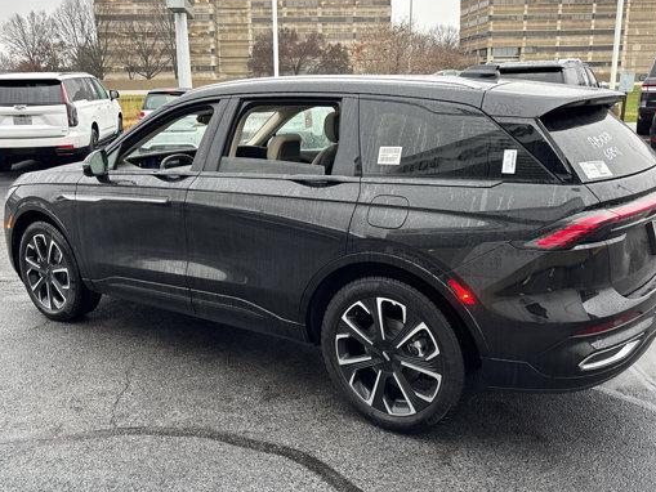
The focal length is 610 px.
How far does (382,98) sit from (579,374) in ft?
5.25

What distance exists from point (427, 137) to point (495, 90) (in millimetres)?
382

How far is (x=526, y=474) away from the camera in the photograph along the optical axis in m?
2.79

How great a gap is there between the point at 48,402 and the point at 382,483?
196cm

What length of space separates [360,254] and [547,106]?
3.58 ft

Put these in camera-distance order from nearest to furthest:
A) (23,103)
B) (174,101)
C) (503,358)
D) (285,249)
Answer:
(503,358) < (285,249) < (174,101) < (23,103)

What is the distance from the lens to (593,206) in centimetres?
259

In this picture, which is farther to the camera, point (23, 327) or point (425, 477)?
point (23, 327)

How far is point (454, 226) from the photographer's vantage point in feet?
9.07

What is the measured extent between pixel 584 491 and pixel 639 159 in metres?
1.61

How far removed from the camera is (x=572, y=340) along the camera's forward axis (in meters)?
2.64

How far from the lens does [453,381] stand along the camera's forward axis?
2.89 meters

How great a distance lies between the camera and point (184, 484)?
2722 mm

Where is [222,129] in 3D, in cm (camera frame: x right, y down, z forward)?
(-63, -70, 363)

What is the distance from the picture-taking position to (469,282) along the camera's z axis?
2735 millimetres

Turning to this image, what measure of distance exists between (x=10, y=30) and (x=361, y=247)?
264 feet

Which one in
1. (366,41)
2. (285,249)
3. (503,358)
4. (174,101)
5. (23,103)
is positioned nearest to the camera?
(503,358)

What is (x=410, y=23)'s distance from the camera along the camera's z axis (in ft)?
138

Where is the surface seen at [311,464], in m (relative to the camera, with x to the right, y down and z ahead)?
(-0.08, 1.01, 2.87)

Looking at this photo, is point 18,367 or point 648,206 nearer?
point 648,206

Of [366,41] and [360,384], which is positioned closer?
[360,384]

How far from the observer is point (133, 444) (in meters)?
3.04

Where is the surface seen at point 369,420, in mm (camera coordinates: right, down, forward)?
(214, 906, 3218)
